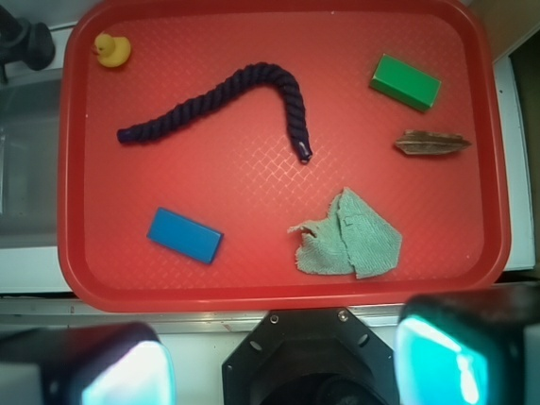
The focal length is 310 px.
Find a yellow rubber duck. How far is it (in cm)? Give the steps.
Pixel: (113, 50)
Opposite edges: (94, 48), (130, 55)
Span in pixels = sqrt((130 - 94)^2 + (55 - 48)^2) = 37 px
Physical span ≈ 3.1 cm
Depth = focal length * physical span / span in pixels = 310 * 3.1 / 37 = 26.0 cm
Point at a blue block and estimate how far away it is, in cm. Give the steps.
Pixel: (186, 233)
Opposite edges: (152, 222), (216, 249)
Span in pixels = sqrt((216 - 152)^2 + (249 - 222)^2) = 69 px
Physical span ≈ 6.2 cm
Depth = focal length * physical span / span in pixels = 310 * 6.2 / 69 = 27.9 cm
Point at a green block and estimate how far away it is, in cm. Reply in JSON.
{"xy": [406, 80], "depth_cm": 28.4}
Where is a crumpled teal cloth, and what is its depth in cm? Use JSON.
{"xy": [346, 238], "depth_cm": 27.6}
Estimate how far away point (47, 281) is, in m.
0.280
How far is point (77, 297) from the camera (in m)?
0.279
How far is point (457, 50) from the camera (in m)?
0.296
